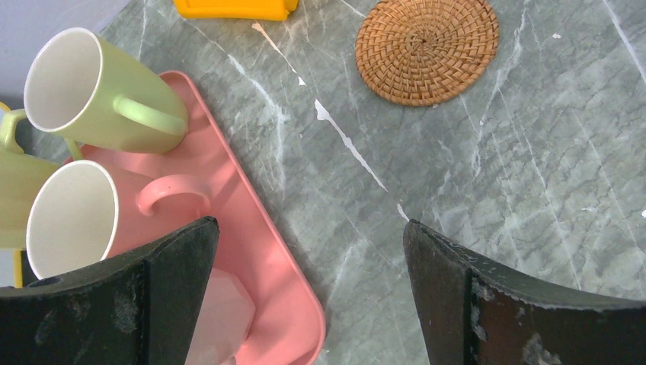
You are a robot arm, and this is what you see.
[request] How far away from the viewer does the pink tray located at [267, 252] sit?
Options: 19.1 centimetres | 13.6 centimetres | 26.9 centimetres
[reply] 26.9 centimetres
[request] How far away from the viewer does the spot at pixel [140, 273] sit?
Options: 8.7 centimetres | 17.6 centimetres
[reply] 8.7 centimetres
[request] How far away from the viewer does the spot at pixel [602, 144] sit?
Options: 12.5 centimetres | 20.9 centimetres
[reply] 20.9 centimetres
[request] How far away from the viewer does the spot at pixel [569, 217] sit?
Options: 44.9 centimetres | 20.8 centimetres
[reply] 20.8 centimetres
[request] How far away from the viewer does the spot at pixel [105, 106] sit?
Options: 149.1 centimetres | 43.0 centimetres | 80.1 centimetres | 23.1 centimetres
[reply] 23.1 centimetres
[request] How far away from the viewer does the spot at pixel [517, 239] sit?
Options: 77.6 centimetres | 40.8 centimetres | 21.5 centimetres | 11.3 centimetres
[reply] 21.5 centimetres
